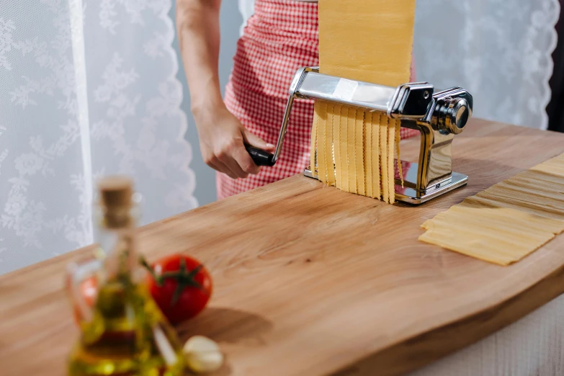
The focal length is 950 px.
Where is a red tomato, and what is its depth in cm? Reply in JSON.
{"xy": [179, 287], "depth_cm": 82.8}
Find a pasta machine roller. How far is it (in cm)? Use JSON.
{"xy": [395, 106], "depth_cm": 103.3}
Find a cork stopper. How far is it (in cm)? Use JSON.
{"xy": [116, 199], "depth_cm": 64.7}
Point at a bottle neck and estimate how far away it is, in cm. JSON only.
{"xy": [117, 243], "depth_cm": 67.7}
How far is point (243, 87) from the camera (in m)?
1.519
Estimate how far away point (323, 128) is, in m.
1.159
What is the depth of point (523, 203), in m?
1.107
